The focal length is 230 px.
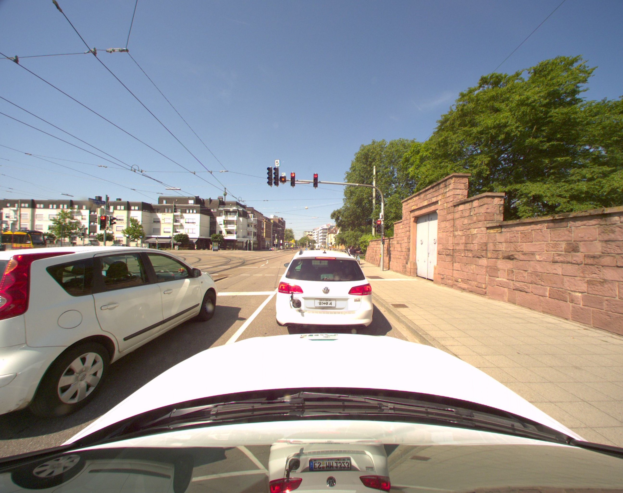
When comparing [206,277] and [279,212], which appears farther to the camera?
[279,212]

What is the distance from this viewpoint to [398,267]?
13258 millimetres

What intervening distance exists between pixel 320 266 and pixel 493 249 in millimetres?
5165

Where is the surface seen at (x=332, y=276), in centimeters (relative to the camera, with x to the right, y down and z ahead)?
(27, 50, 379)

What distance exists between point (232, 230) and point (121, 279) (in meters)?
72.1

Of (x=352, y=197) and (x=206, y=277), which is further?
(x=352, y=197)

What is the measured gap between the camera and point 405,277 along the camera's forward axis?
10826mm

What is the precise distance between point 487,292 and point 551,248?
84.2 inches

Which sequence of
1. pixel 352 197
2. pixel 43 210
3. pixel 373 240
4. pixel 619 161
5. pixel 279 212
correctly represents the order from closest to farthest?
pixel 619 161
pixel 373 240
pixel 352 197
pixel 279 212
pixel 43 210

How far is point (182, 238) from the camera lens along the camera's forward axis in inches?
2348

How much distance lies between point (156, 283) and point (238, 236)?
7092cm

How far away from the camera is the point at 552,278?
459 cm

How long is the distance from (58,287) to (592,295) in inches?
286

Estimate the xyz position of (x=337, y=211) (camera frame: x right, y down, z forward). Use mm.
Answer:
(2459, -3730, 26124)

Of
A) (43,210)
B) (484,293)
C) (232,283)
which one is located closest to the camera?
(484,293)

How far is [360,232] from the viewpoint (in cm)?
3819

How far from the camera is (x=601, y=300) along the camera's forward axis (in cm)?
382

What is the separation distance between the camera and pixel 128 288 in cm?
286

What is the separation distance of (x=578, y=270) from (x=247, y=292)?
7.77m

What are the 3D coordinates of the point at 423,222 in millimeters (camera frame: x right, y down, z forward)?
(4981, -1052, 10833)

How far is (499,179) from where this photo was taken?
508 inches

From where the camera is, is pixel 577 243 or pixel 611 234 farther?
pixel 577 243

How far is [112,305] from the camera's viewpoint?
8.43 ft
